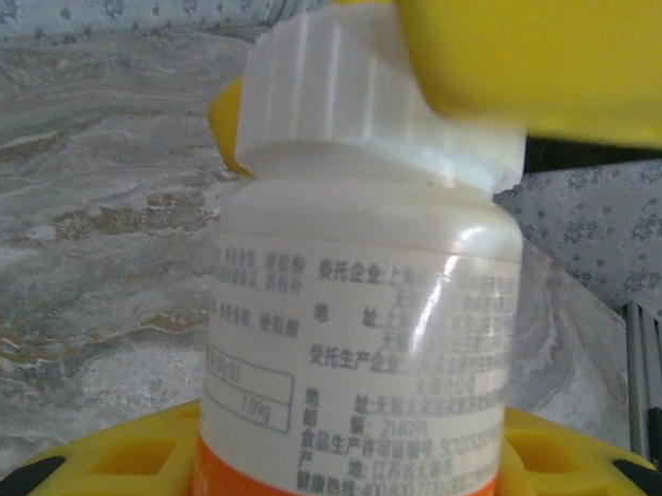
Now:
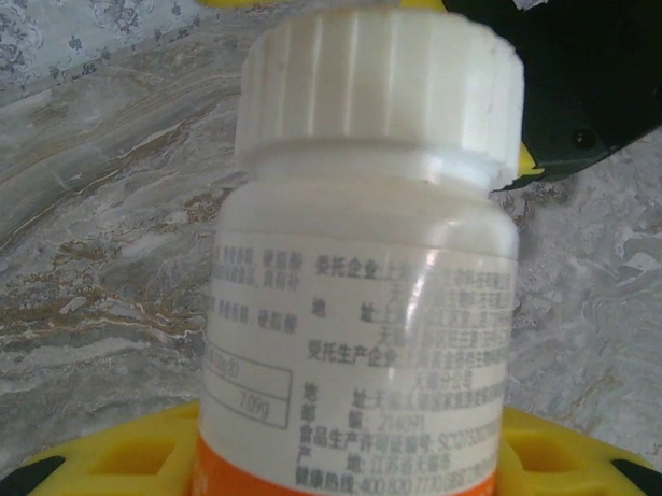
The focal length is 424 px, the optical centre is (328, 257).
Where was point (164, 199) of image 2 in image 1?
[27, 210]
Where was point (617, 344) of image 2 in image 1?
hidden
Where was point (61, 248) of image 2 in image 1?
out of view
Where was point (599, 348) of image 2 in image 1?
hidden
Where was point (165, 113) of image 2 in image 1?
[39, 118]
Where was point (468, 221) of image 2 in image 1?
moved
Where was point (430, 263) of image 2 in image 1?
moved
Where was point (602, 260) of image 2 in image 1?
hidden
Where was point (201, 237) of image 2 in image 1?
[70, 256]
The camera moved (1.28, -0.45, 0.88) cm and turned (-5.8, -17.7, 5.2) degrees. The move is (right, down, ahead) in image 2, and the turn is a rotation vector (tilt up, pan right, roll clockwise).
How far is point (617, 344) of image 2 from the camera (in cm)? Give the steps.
Match in image 1: hidden, so can't triangulate
Estimated depth ≈ 32.3 cm
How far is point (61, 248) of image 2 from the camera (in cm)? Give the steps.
Match in image 1: out of view, so can't triangulate
Estimated depth ≈ 29.4 cm
